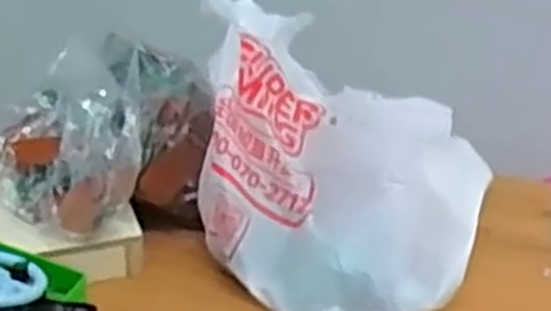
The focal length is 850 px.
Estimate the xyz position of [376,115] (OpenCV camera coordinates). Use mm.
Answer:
(96, -38, 818)

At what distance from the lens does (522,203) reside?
3.037ft

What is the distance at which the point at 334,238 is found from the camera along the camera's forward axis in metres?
0.735

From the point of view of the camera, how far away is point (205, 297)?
0.762 meters

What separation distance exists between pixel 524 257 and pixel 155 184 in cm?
35.9

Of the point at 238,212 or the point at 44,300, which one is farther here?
the point at 238,212

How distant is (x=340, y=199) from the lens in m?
0.759

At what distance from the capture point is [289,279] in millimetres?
734

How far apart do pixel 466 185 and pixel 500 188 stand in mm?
212

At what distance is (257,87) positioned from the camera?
2.573ft

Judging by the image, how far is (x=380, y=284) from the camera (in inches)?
27.87

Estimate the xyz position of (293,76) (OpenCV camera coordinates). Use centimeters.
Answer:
(1.8, -8.0, 87.8)

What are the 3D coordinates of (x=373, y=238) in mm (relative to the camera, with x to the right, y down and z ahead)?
(83, 71, 727)

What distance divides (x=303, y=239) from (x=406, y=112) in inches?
6.76

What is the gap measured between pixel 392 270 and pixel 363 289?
2.9cm

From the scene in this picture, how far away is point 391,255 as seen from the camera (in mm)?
718

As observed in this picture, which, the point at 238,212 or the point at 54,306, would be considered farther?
the point at 238,212

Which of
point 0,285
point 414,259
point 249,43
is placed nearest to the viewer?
point 0,285

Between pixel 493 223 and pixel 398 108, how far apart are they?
0.498ft

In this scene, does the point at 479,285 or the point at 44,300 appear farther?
the point at 479,285

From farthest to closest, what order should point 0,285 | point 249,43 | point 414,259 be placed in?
point 249,43 > point 414,259 > point 0,285

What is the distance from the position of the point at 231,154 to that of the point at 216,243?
8.2cm

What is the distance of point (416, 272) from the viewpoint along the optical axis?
713mm
